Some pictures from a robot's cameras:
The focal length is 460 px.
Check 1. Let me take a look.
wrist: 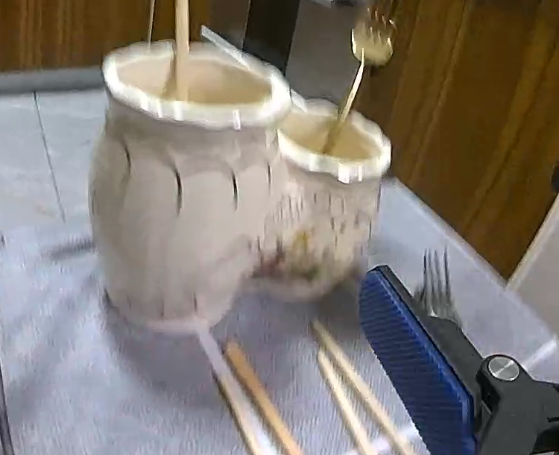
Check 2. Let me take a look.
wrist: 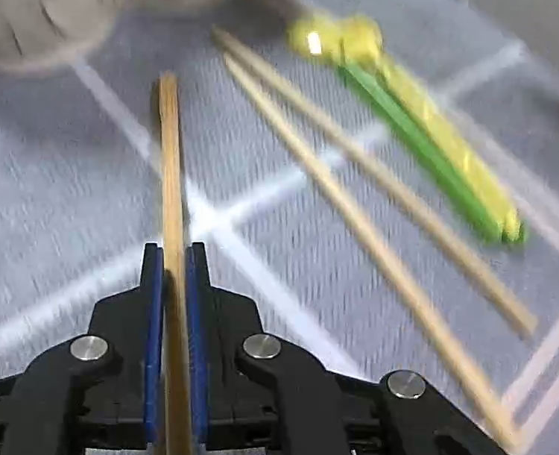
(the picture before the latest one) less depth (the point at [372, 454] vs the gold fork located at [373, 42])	The point at [372, 454]
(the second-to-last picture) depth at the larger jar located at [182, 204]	18.4 cm
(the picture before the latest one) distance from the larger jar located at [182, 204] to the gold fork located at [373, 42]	18.7 cm
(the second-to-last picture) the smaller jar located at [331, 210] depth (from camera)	24.5 cm
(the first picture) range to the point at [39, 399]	18.9 cm
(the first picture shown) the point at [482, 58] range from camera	54.7 cm
